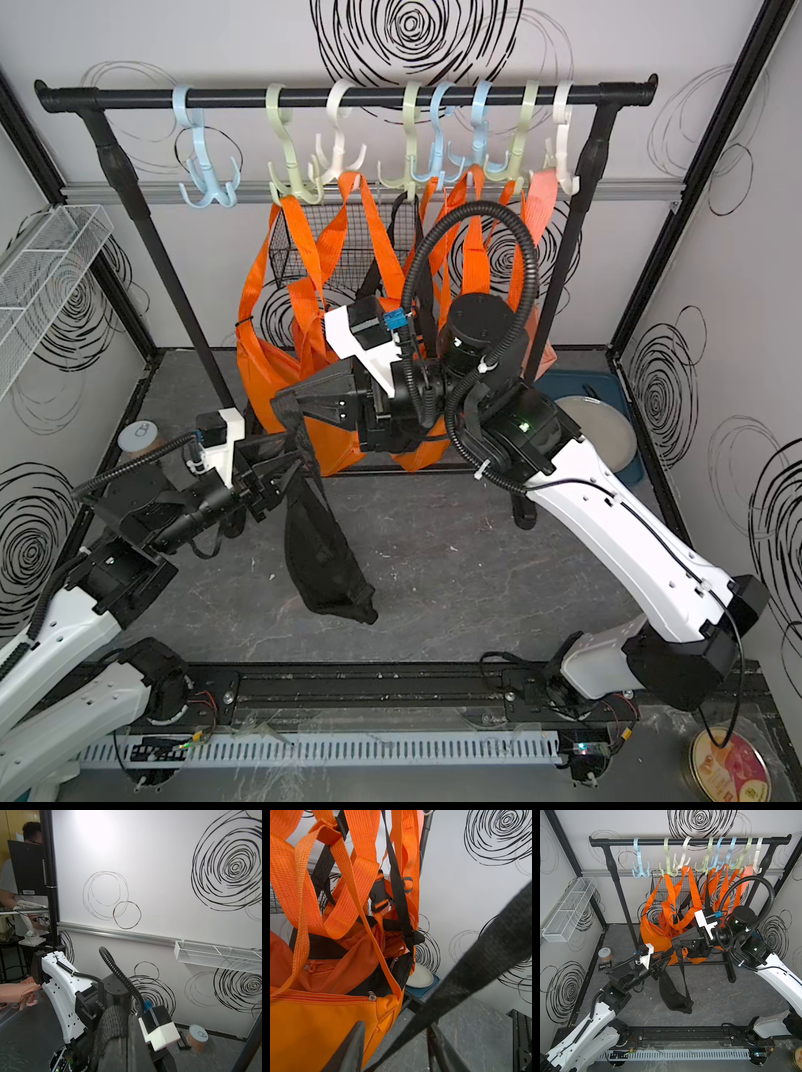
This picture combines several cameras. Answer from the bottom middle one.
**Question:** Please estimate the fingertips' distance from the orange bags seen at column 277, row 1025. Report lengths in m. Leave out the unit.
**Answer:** 0.157

